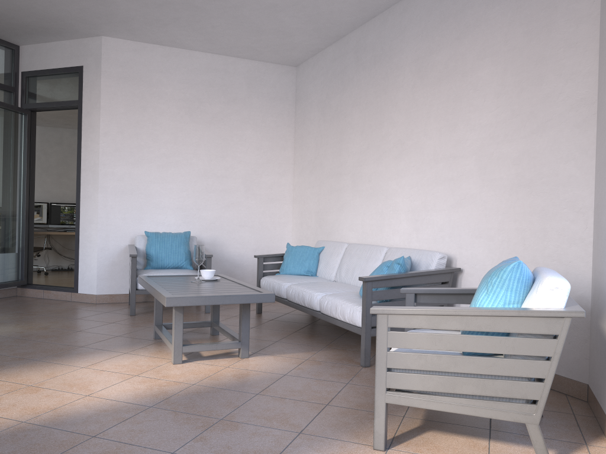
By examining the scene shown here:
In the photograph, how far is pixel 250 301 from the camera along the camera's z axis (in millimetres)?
3387

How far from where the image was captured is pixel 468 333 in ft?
7.33

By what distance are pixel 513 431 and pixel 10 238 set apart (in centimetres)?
549

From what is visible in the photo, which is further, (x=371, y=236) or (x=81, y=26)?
(x=81, y=26)

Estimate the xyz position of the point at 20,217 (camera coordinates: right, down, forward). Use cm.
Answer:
(-321, -11, 597)

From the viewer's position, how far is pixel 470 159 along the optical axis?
3752 millimetres

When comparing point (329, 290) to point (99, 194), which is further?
point (99, 194)

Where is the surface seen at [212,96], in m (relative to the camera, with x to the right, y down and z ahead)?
(-1.07, -1.54, 6.18)

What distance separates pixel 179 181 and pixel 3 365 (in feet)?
10.2

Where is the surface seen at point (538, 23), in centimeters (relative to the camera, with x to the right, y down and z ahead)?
(145, -125, 323)

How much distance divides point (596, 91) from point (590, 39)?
31 cm

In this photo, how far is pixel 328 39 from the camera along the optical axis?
220 inches

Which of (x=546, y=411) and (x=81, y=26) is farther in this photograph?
(x=81, y=26)

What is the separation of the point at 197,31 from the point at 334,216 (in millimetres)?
2398

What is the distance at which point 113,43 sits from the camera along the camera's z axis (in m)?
5.71

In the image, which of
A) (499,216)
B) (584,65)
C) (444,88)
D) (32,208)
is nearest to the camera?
(584,65)

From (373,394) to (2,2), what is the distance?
188 inches

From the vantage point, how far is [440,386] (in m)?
2.11

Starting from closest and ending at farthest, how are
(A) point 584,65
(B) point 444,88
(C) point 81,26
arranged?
1. (A) point 584,65
2. (B) point 444,88
3. (C) point 81,26

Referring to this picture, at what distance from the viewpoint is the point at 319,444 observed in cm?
224

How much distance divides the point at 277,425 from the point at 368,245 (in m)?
2.40

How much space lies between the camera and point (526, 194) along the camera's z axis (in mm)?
3287

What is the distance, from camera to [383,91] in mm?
4789
